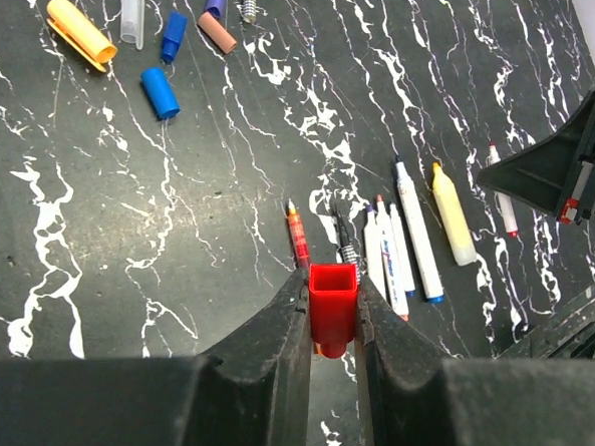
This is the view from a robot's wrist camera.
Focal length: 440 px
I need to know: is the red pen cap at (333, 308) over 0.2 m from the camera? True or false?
False

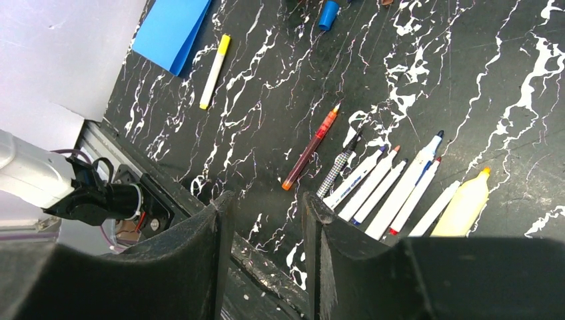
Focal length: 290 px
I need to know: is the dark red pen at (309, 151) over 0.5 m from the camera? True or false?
False

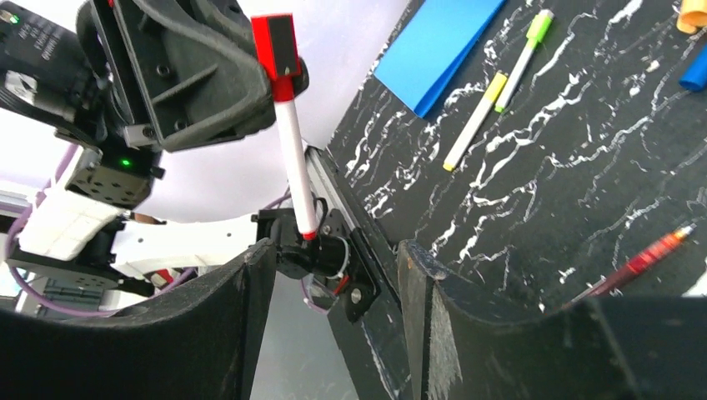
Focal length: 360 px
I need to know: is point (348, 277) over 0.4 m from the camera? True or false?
True

